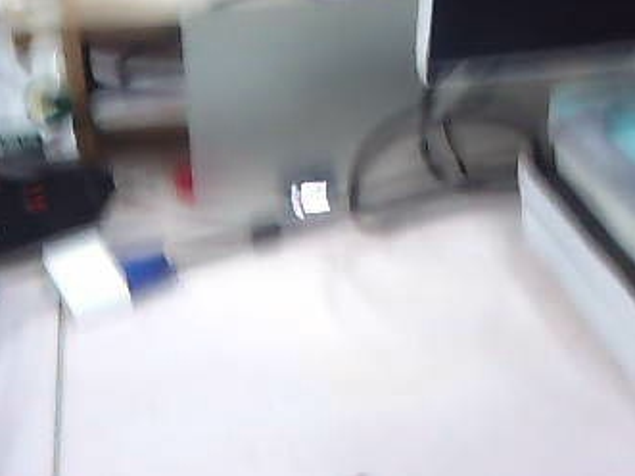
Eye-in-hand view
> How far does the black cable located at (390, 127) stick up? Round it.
0.07 m
